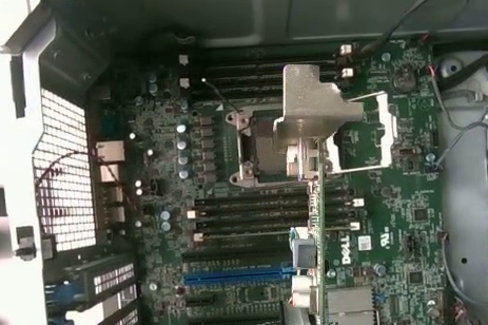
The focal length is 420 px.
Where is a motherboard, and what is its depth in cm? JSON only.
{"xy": [217, 210], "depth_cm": 37.7}
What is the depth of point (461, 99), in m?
0.400
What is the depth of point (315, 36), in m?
0.368
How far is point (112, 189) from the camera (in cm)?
36.2
